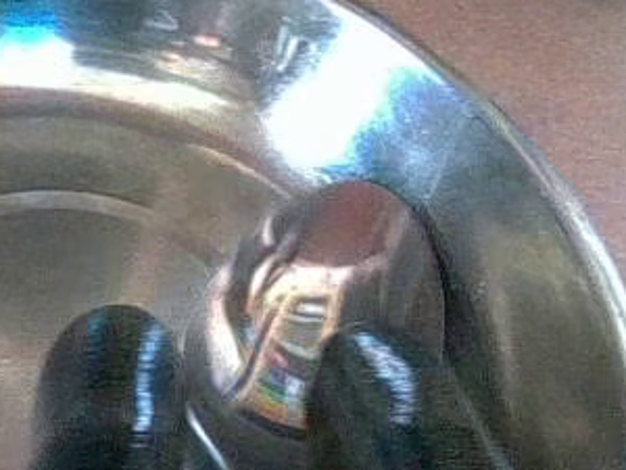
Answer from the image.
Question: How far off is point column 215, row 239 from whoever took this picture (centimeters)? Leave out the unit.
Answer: 16.3

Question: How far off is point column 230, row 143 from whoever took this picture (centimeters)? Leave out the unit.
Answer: 17.4

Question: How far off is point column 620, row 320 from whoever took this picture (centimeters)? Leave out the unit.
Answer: 14.0

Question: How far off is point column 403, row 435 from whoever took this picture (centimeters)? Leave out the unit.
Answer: 7.7

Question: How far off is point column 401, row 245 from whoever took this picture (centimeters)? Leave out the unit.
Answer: 14.5

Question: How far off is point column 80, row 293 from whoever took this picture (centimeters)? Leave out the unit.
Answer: 14.7

